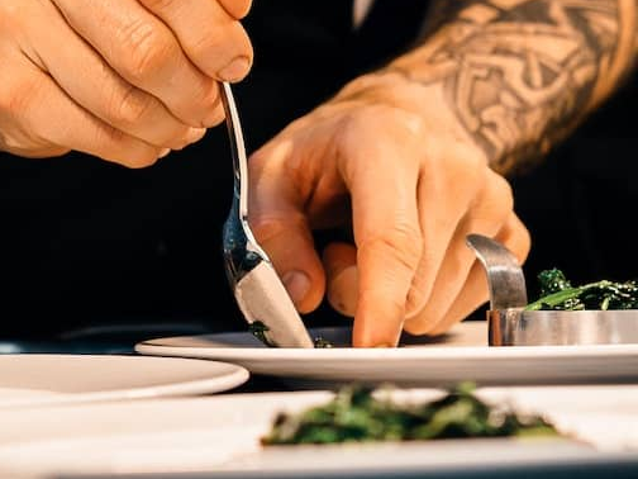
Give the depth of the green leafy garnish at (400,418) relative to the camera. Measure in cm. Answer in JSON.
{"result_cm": 70.5}
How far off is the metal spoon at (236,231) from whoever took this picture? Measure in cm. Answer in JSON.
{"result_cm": 99.8}
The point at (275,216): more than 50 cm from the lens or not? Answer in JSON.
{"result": true}
